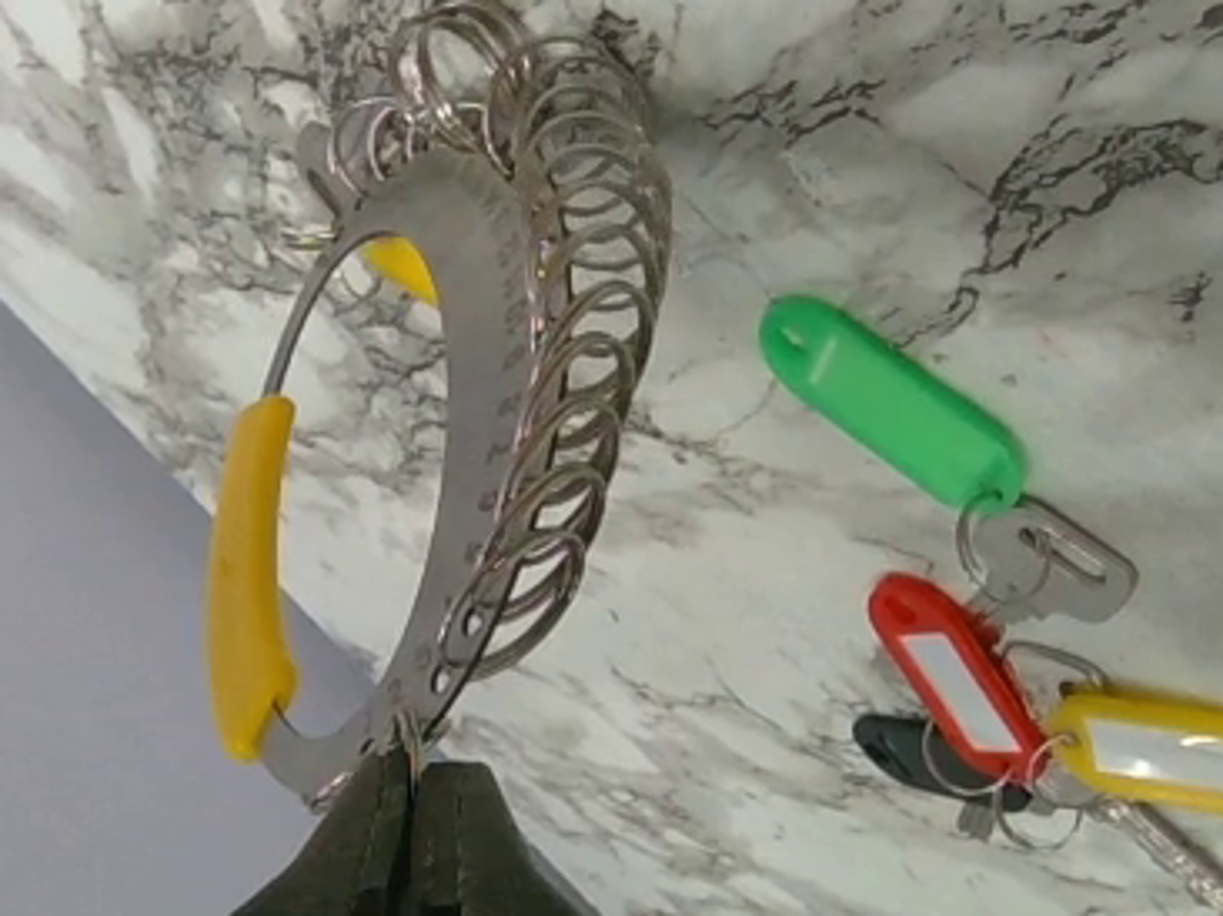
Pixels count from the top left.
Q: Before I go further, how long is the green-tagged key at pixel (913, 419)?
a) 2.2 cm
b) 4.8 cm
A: b) 4.8 cm
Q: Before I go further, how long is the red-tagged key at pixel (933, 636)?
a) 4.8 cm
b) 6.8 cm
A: a) 4.8 cm
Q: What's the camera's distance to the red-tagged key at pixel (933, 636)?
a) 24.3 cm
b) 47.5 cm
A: a) 24.3 cm
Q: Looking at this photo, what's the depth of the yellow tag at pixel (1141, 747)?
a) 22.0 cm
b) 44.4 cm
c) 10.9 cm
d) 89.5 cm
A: a) 22.0 cm
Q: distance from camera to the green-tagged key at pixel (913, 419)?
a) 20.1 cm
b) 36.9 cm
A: a) 20.1 cm
